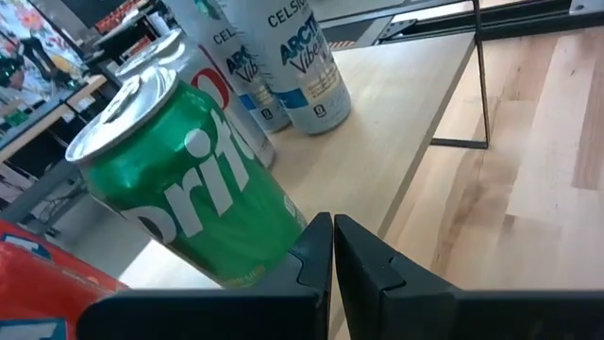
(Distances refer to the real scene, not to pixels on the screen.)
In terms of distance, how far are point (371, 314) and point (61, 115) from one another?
116.02 inches

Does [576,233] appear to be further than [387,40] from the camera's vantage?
No

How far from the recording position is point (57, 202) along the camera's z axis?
8.122ft

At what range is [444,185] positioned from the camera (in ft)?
1.146

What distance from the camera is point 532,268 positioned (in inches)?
10.09

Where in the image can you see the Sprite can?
(189, 189)

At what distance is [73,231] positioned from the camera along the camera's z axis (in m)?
2.586

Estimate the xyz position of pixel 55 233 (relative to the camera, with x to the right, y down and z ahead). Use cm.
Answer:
(-223.5, 54.7, 270.7)

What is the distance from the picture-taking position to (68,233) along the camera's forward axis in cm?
259.4

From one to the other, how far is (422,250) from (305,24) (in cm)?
23.9

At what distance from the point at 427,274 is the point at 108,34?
326.1cm

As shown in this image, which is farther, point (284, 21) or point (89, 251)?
point (89, 251)

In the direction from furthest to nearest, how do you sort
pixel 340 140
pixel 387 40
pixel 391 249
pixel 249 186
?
pixel 387 40
pixel 340 140
pixel 249 186
pixel 391 249

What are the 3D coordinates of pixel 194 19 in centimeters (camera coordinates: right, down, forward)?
(-8.1, -11.4, 22.5)

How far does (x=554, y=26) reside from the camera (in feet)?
1.420

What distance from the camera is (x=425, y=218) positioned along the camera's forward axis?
13.07 inches

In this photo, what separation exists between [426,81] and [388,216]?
0.431ft

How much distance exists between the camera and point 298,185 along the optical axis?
236 millimetres
